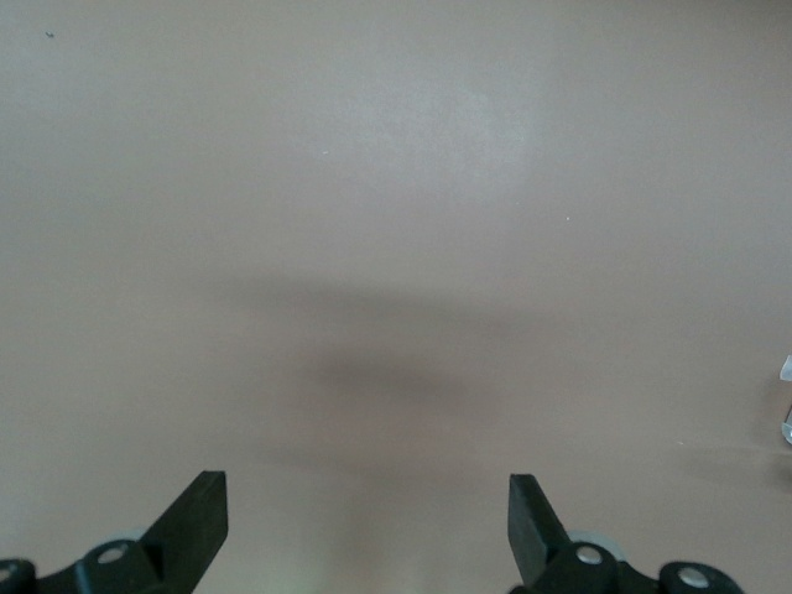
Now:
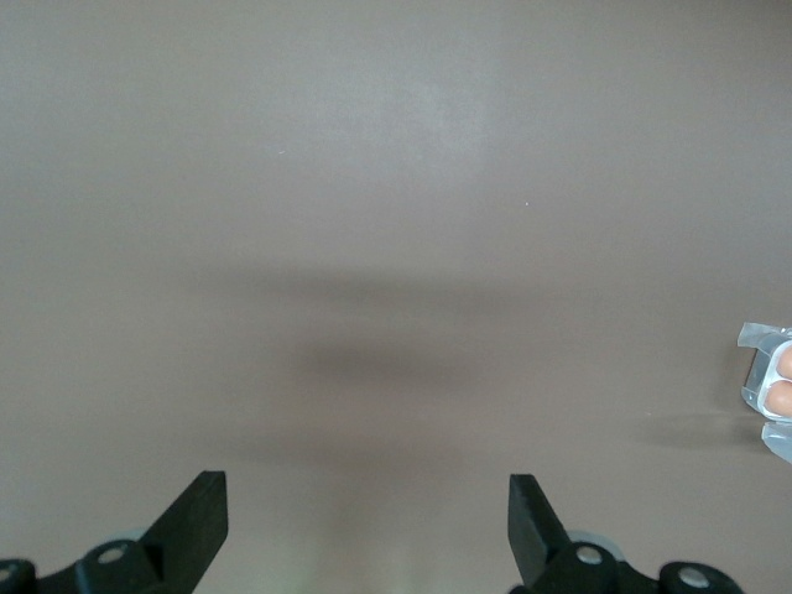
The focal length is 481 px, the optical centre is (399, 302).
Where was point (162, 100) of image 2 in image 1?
[212, 95]
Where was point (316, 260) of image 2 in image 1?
[351, 262]
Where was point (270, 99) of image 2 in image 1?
[318, 99]
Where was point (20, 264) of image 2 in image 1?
[62, 247]
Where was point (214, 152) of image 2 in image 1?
[259, 149]
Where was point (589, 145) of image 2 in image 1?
[636, 163]
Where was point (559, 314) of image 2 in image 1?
[594, 333]
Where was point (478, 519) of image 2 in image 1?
[495, 538]
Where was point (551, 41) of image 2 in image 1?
[603, 56]
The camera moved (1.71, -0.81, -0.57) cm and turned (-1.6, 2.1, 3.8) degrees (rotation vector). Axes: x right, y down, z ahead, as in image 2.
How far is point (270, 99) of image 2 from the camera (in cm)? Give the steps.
Match in image 1: (318, 99)
Lens distortion: small
Corrected for the turn = (318, 99) rotated by (1.6, -2.1, -3.8) degrees = (285, 88)
Parallax in x = 285 - 270 = 15 px
Pixels from centre = 285 - 399 = -114 px
Depth = (focal length · move right - pixels from centre · move ahead) / parallax = (481 · 1.71 - (-114) · (-0.57)) / 15 = (822.51 - 64.98) / 15 = 757.53 / 15 = 50.5 cm
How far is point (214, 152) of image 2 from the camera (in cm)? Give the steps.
Match in image 1: (259, 149)
Lens distortion: small
Corrected for the turn = (259, 149) rotated by (1.6, -2.1, -3.8) degrees = (228, 143)
Parallax in x = 228 - 214 = 14 px
Pixels from centre = 228 - 399 = -171 px
Depth = (focal length · move right - pixels from centre · move ahead) / parallax = (481 · 1.71 - (-171) · (-0.57)) / 14 = (822.51 - 97.47) / 14 = 725.04 / 14 = 51.8 cm
